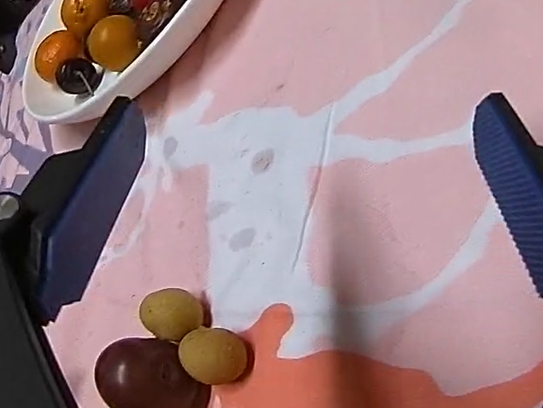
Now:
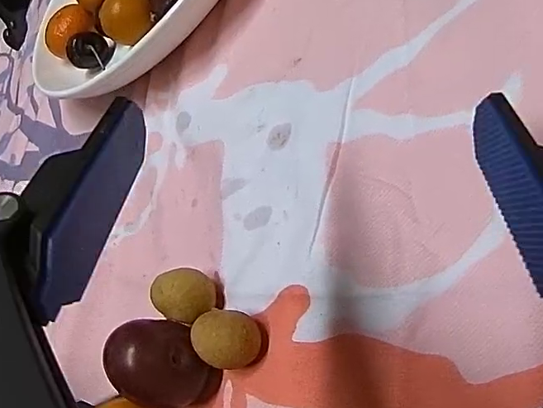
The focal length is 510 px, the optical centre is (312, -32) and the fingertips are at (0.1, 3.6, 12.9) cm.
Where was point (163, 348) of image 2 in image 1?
[153, 365]
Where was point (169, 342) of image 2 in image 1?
[158, 359]
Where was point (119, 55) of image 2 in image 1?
[107, 82]
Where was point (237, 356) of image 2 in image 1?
[224, 372]
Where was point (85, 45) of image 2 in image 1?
[74, 71]
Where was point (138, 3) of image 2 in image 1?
[125, 31]
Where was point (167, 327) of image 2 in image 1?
[156, 345]
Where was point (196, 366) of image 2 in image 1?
[185, 382]
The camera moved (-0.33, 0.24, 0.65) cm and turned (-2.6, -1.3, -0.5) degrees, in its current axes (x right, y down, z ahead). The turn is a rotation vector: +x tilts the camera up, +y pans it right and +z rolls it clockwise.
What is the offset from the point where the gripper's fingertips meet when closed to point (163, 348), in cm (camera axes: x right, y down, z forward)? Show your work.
In image 1: (153, 365)
Lens distortion: too large to triangulate
Depth ≈ 13.6 cm
Right of the camera ≈ -5.2 cm
Down from the camera ≈ 13.3 cm
Offset = (right, down, depth) − fingertips = (-5.2, 13.3, 13.6) − (0.1, 3.6, 12.9) = (-5.3, 9.7, 0.7) cm
Between the fingers? no
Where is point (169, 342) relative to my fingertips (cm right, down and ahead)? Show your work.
In image 1: (158, 359)
Lens distortion: too large to triangulate
Depth ≈ 14.0 cm
Right of the camera ≈ -5.1 cm
Down from the camera ≈ 13.3 cm
Offset = (right, down, depth) − fingertips = (-5.1, 13.3, 14.0) − (0.1, 3.6, 12.9) = (-5.2, 9.7, 1.1) cm
Between the fingers? no
